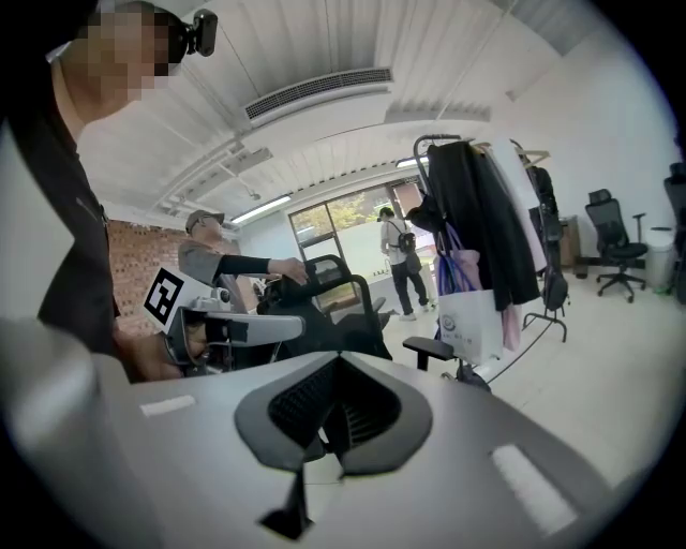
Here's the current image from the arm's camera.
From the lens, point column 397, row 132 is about 79.6 inches away.
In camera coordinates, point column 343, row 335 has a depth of 29.1 inches.
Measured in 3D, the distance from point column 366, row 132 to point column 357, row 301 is 96.7 inches.
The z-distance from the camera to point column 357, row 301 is 31.9 inches.
